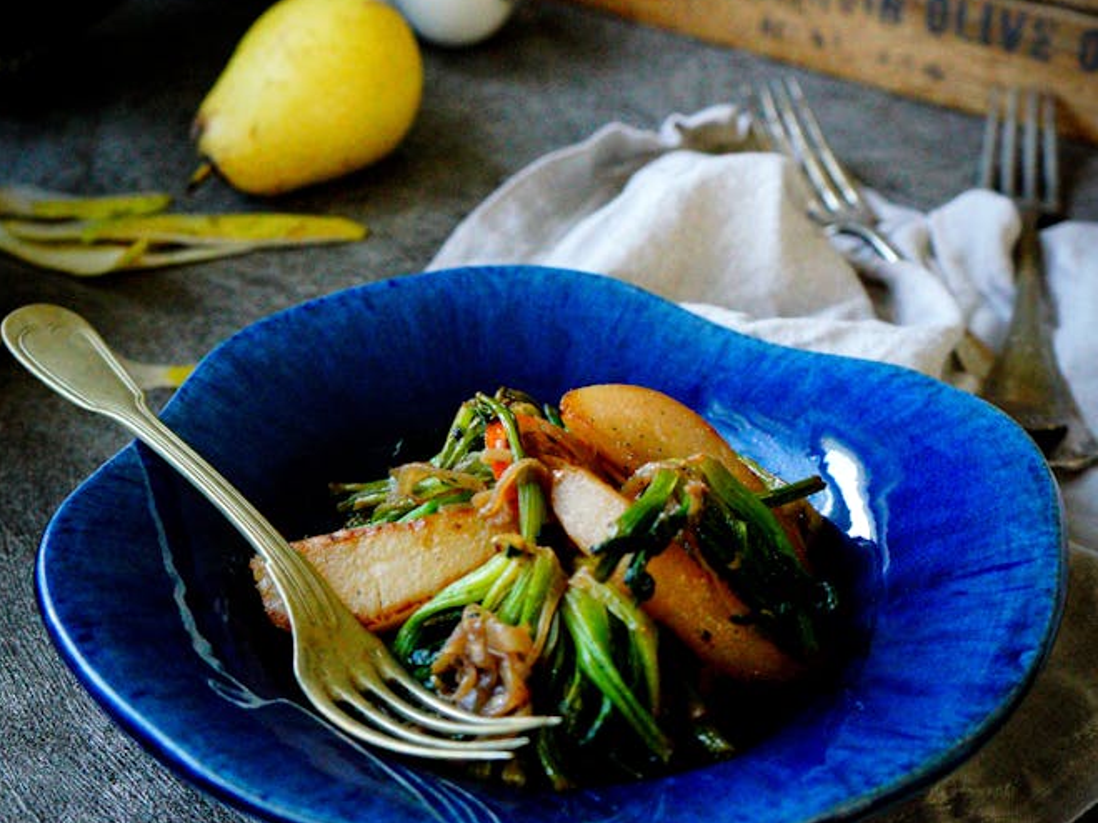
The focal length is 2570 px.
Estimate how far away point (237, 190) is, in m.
0.940
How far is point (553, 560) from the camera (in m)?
0.591
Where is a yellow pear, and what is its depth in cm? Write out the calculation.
Location: (312, 92)
Edge pixels: (214, 164), (407, 24)
Span in the image = sqrt((407 - 214)**2 + (164 - 24)**2) = 238 px
True span ~ 8.5 cm
Depth = focal length * true span / span in the image = 2570 * 8.5 / 238 = 91.8 cm
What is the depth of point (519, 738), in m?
0.572
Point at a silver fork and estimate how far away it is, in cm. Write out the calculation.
Location: (300, 587)
Edge pixels: (19, 310), (462, 760)
Span in the image = sqrt((462 - 19)**2 + (760 - 310)**2) = 631 px
True span ~ 14.7 cm
Depth = focal length * true span / span in the image = 2570 * 14.7 / 631 = 59.9 cm
